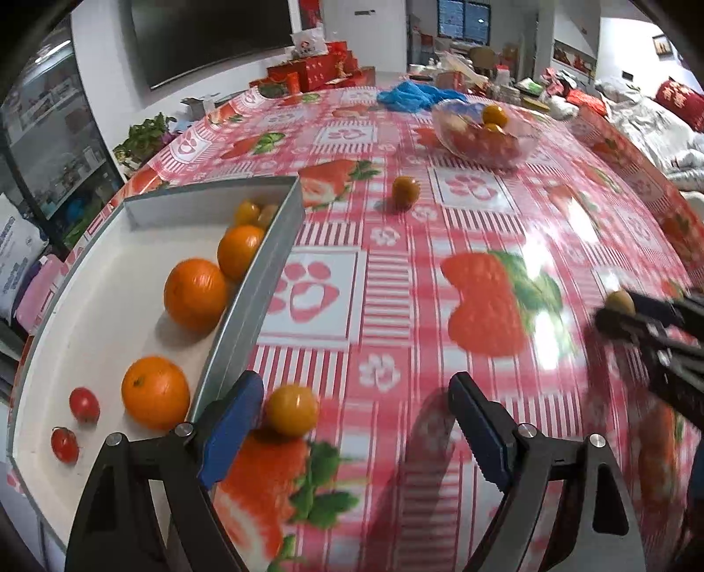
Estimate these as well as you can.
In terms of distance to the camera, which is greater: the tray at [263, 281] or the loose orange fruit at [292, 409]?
The tray.

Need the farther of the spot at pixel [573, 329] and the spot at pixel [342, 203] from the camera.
The spot at pixel [342, 203].

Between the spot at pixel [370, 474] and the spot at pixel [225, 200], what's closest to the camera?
The spot at pixel [370, 474].

